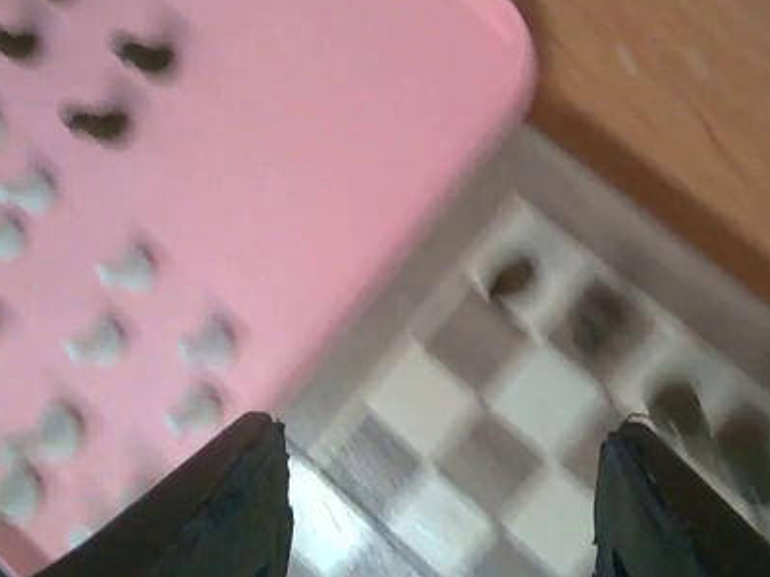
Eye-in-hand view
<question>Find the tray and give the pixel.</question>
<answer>(305, 58)</answer>
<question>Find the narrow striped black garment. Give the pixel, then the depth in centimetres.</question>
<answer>not found</answer>
